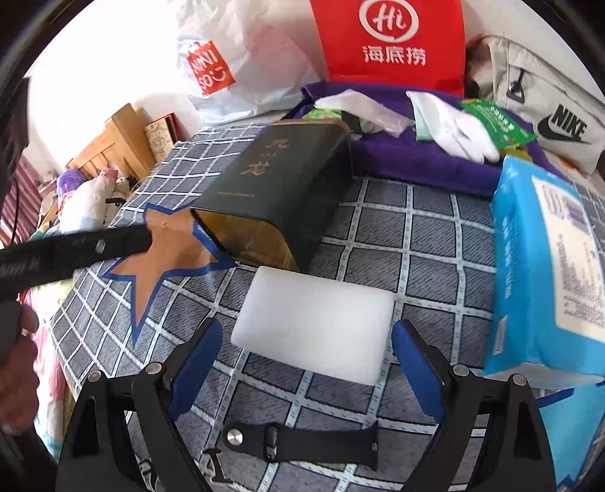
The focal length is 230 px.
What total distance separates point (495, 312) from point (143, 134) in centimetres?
101.2

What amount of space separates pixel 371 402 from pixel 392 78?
40.8 centimetres

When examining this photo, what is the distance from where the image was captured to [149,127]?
59.2cm

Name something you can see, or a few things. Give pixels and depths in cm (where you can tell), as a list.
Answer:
- white foam block (314, 322): 11.1 cm
- blue tissue pack (547, 265)
- black watch strap (303, 442): 10.4 cm
- dark green box (279, 189): 12.9 cm

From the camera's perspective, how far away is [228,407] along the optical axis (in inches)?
4.77

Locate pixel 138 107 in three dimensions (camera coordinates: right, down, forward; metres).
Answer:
(-0.628, -0.558, 0.555)

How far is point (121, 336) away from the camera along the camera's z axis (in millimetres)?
165

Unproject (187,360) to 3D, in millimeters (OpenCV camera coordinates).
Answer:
(-45, 39, 74)

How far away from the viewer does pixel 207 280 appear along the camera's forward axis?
0.182 metres

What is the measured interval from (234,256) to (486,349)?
20.3 cm

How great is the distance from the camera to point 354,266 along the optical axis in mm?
162

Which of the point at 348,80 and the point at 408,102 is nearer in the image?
the point at 408,102

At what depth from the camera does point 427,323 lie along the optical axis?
0.422 ft

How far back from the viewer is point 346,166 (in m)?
0.187

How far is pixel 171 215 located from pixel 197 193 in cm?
4.4

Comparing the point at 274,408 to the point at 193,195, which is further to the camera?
the point at 193,195

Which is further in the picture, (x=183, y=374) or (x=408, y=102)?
(x=408, y=102)

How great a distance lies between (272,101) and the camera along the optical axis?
31.6 centimetres
